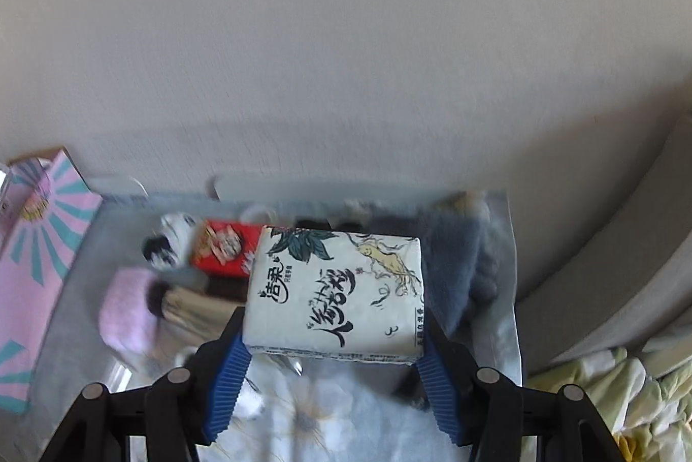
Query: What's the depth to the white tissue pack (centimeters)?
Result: Around 10.3 cm
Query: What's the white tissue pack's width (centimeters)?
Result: Around 6.0 cm
